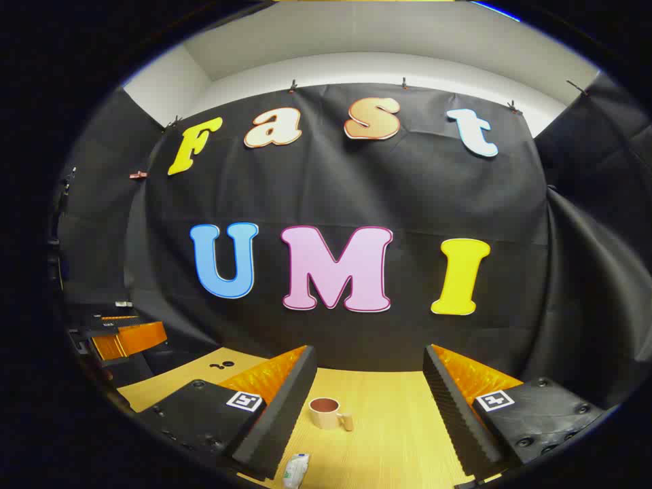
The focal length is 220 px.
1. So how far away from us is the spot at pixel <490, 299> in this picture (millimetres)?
The spot at pixel <490, 299> sits about 575 mm away.
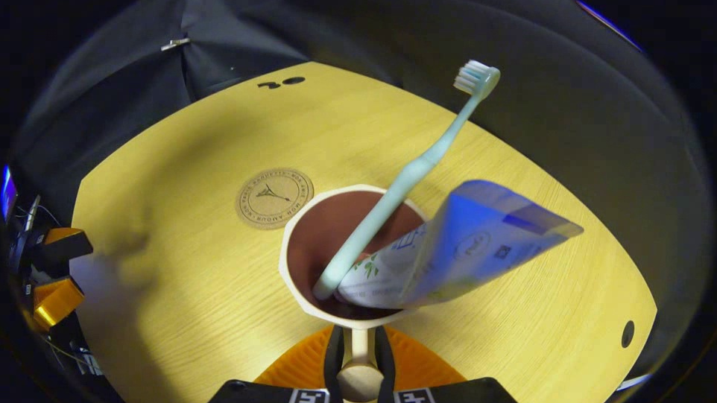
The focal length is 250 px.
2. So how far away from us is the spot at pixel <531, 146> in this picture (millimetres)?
The spot at pixel <531, 146> sits about 297 mm away.
